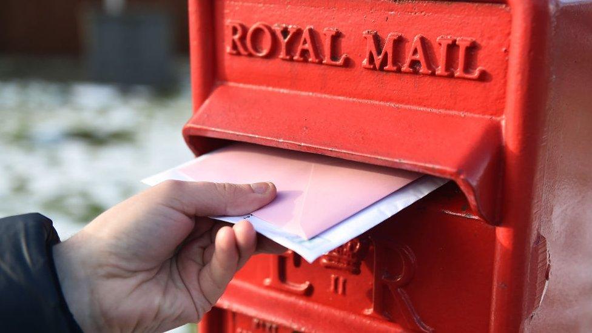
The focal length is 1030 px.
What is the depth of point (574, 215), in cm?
68.2
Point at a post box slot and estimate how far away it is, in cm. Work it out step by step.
Location: (358, 134)
Edges: (201, 107), (499, 158)
Size in the image = sqrt((499 - 201)**2 + (158 - 107)**2) = 302 px
Actual size ~ 18.9 cm
Distance from the camera = focal length * actual size / size in the image = 1030 * 18.9 / 302 = 64.5 cm
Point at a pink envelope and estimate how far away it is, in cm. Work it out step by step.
Location: (301, 183)
Edges: (181, 167), (417, 178)
Size in the image = sqrt((417 - 181)**2 + (178 - 167)**2) = 236 px
Actual size ~ 15.1 cm
Distance from the camera = focal length * actual size / size in the image = 1030 * 15.1 / 236 = 65.9 cm
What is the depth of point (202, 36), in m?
0.715
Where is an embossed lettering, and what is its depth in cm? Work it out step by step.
Location: (375, 53)
Edges: (225, 36), (484, 69)
Size in the image = sqrt((484 - 225)**2 + (69 - 36)**2) = 261 px
Actual size ~ 16.5 cm
Distance from the camera = focal length * actual size / size in the image = 1030 * 16.5 / 261 = 65.1 cm
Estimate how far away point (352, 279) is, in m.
0.701
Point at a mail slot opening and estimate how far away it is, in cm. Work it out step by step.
Location: (444, 191)
Edges: (187, 141), (481, 218)
Size in the image = sqrt((481 - 187)**2 + (218 - 141)**2) = 304 px
Actual size ~ 19.3 cm
Distance from the camera = focal length * actual size / size in the image = 1030 * 19.3 / 304 = 65.4 cm
